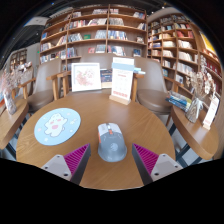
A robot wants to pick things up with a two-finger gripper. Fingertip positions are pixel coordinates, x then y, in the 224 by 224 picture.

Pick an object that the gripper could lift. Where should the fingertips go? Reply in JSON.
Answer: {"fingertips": [[94, 143], [124, 138]]}

